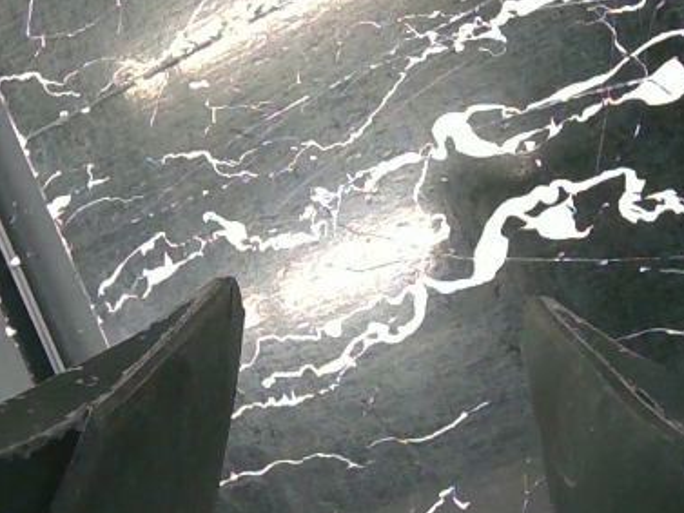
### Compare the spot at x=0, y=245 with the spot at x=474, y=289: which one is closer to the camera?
The spot at x=474, y=289.

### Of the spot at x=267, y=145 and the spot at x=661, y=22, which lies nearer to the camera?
The spot at x=661, y=22.

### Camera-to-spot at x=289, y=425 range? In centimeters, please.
30.3 cm.

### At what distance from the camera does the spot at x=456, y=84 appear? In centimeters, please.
26.3 cm.

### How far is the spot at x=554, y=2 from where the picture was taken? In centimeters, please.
24.9 cm.

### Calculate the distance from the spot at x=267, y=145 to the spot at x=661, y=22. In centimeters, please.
15.5 cm.

